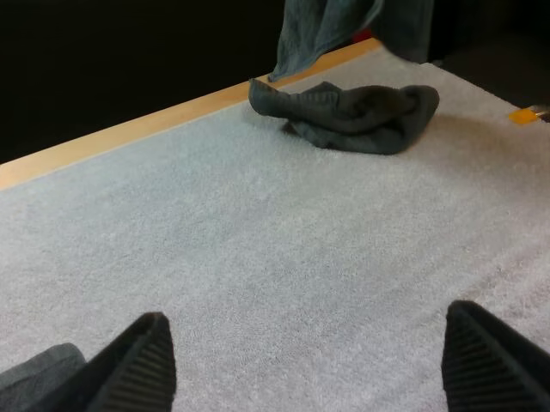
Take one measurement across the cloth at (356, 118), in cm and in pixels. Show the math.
Actual size ≈ 21.3 cm
Endpoints: (267, 115), (428, 121)
Apparent size = √((428 - 267)² + (121 - 115)²) = 161 px
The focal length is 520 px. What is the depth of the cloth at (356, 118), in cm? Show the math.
Depth = focal length × actual size / apparent size = 520 × 21.3 / 161 = 68.8 cm
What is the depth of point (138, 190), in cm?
65.0
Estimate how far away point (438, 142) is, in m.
0.707
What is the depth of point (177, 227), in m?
0.597
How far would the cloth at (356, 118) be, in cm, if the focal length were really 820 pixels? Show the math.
Depth = focal length × actual size / apparent size = 820 × 21.3 / 161 = 108.5 cm
